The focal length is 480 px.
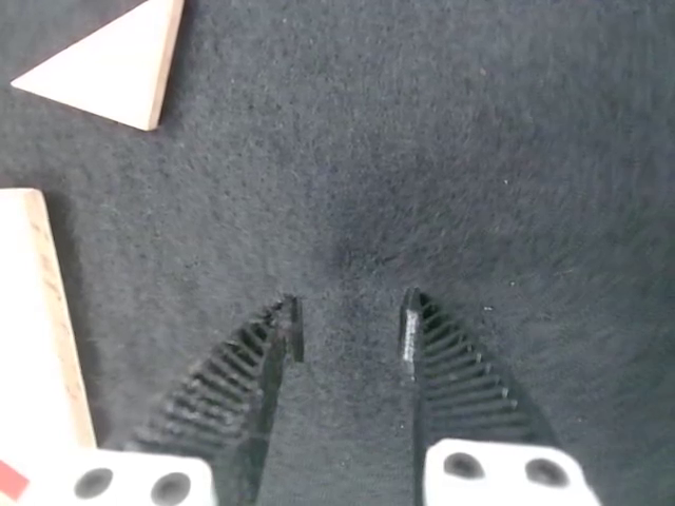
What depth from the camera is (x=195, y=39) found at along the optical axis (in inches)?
4.66

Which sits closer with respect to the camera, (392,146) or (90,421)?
(392,146)

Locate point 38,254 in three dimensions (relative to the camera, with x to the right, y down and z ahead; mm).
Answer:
(-79, 3, 129)

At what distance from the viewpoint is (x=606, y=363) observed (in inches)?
5.23

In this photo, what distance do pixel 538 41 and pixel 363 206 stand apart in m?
0.057

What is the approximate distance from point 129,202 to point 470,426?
0.333 feet

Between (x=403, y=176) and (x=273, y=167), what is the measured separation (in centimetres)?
3.4

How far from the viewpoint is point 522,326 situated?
0.432ft

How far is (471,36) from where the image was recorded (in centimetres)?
11.4

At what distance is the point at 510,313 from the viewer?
131 millimetres

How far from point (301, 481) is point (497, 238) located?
0.311ft

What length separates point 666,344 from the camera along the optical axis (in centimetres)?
13.0

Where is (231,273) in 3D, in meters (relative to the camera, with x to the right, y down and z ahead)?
(-0.028, 0.008, 0.134)

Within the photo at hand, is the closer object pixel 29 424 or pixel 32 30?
pixel 32 30

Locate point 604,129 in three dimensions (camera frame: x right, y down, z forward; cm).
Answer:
(6.7, -2.8, 11.7)

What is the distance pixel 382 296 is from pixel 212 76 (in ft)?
0.238

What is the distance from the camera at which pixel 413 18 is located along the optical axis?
0.114m

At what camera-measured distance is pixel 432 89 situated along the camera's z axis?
0.118 metres

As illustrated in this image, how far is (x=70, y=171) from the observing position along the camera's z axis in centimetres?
12.9

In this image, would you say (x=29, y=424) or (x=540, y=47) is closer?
(x=540, y=47)
